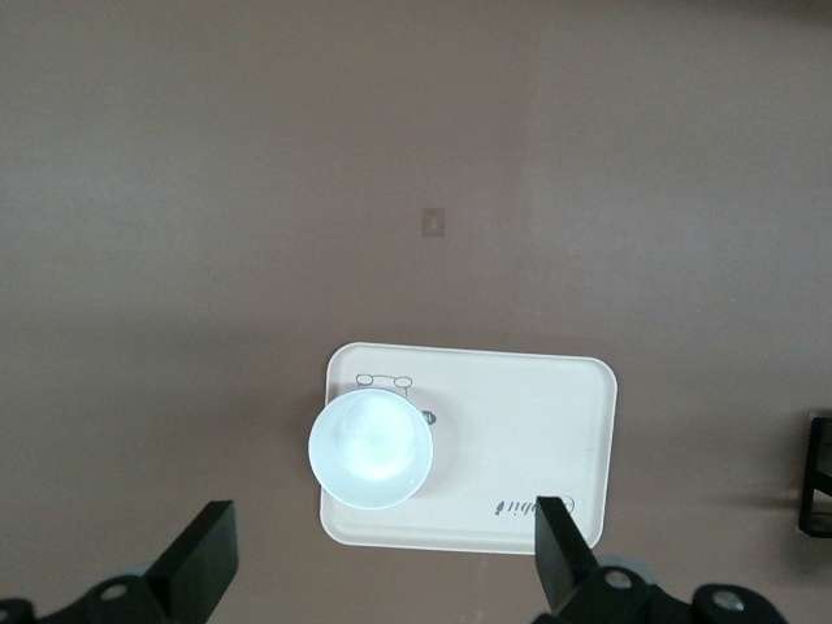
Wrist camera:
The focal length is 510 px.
**Question:** How far left or right of the fingertips is the cream rectangular tray at (520, 443)?
A. right by 12 cm
B. left by 12 cm
**Answer:** A. right by 12 cm

**Question:** After going 20 cm forward, am I still short of the cream rectangular tray at (520, 443)?
A. Yes
B. No
**Answer:** A. Yes

